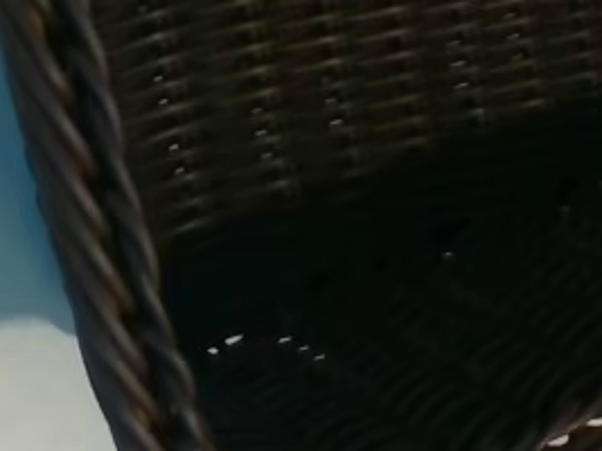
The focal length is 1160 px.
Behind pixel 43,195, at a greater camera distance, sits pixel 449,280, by 0.119 meters.
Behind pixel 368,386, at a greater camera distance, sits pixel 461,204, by 0.062 meters.
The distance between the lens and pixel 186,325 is 0.305 meters.
